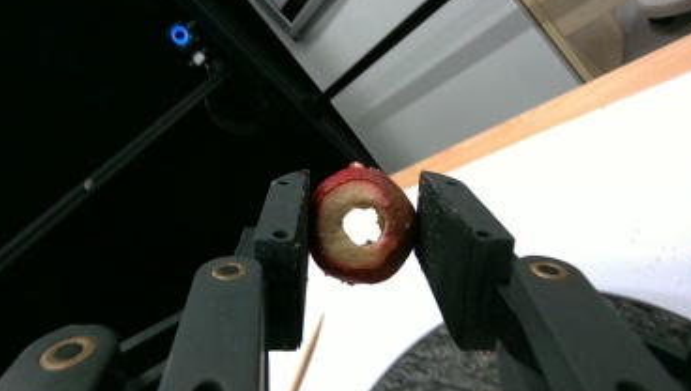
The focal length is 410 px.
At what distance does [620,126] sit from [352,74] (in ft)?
3.35

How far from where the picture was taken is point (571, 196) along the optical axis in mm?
281

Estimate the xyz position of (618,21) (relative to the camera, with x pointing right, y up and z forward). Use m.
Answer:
(0.978, 0.623, 1.471)

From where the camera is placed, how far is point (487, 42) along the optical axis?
1.28 m

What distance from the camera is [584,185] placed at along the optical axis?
0.917ft

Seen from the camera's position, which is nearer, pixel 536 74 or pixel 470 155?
pixel 470 155

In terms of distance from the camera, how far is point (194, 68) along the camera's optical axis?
134.0cm

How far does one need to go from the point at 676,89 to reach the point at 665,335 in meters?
0.20

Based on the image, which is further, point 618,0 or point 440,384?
point 618,0

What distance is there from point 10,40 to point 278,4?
32.09 inches

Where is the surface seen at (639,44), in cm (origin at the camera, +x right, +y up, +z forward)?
(103.5, 53.4, 145.1)

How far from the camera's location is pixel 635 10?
4.920 feet

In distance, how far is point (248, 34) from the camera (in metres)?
1.34

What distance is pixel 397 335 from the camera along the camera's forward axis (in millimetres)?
312

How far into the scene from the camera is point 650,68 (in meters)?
0.33

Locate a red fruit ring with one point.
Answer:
(361, 224)

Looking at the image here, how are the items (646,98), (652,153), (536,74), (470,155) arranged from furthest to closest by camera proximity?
(536,74)
(470,155)
(646,98)
(652,153)

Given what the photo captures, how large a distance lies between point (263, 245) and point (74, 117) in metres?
1.28
